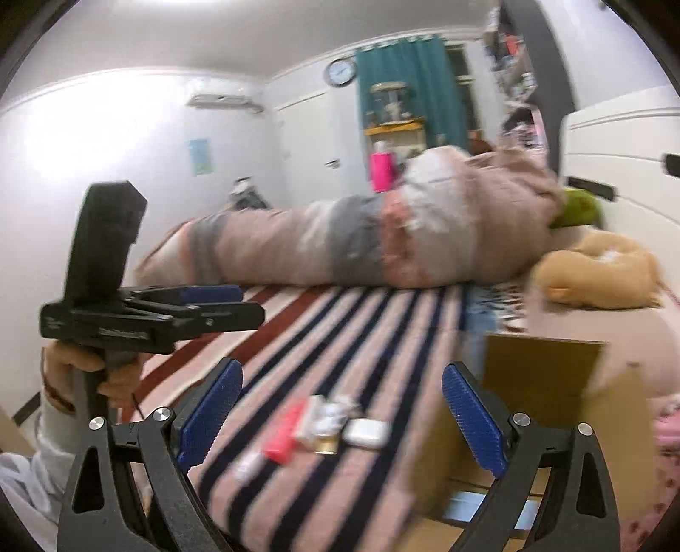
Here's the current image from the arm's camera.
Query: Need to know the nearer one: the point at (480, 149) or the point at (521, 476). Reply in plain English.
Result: The point at (521, 476), I think.
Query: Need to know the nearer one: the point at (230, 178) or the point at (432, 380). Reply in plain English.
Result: The point at (432, 380), I think.
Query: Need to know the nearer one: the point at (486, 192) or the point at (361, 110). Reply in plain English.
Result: The point at (486, 192), I think.
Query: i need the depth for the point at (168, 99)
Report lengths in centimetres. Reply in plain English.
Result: It's about 171cm away.
